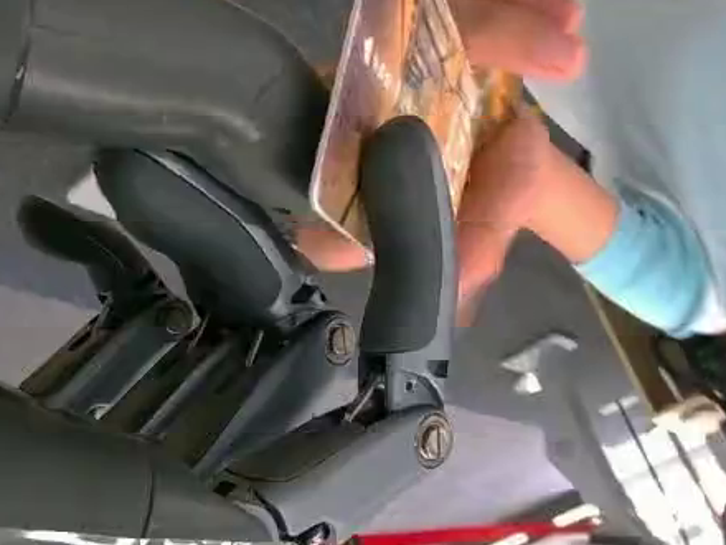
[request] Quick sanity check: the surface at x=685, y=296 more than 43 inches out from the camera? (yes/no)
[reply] no
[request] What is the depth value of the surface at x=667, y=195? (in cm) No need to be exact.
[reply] ~65 centimetres
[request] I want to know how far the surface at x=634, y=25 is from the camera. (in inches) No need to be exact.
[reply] ~27 inches
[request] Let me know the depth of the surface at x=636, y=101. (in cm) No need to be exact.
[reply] ~67 centimetres
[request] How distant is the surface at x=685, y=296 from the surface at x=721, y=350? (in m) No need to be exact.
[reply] ~1.39 metres
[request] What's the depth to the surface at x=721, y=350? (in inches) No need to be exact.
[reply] ~73 inches
